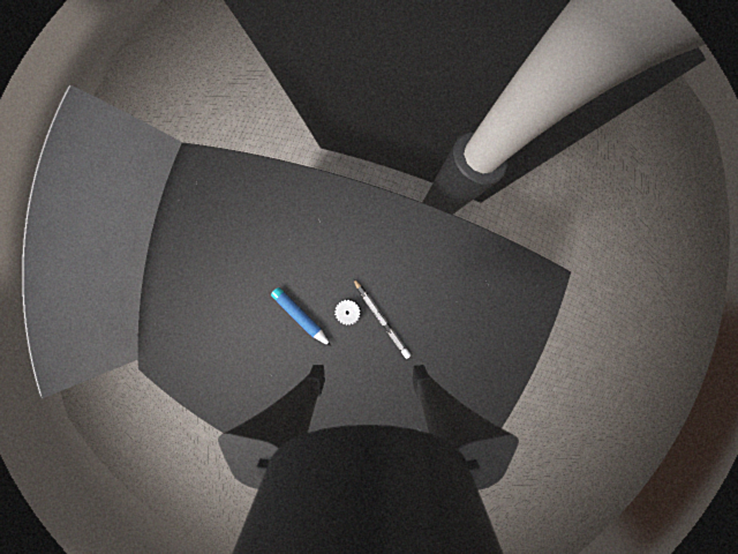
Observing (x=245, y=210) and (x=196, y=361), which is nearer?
(x=245, y=210)

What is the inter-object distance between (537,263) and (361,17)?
1.789 ft

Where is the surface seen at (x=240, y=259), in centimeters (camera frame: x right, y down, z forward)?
(-21.4, -3.0, 38.6)

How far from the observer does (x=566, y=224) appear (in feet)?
3.471

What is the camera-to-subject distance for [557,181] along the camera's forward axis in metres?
1.048

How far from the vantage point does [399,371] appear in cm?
37.6

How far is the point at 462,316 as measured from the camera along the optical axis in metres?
0.364

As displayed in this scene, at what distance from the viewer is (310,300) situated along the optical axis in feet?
1.248

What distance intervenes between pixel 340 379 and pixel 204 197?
402mm

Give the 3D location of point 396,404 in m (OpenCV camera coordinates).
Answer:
(0.044, 0.208, 0.380)

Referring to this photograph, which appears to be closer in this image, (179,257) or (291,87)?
(179,257)

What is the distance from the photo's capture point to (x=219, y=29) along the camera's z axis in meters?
1.131

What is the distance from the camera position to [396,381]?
37.8 centimetres

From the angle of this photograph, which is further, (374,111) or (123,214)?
(374,111)

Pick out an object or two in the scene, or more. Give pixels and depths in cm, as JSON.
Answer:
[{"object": "pencil", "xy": [382, 320], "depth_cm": 36.5}, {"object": "gear", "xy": [346, 315], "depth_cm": 36.2}, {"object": "marker", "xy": [299, 315], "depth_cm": 36.4}]

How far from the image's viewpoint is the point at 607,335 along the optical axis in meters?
1.062

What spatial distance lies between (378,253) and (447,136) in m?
0.533

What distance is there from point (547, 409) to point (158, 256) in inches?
73.23
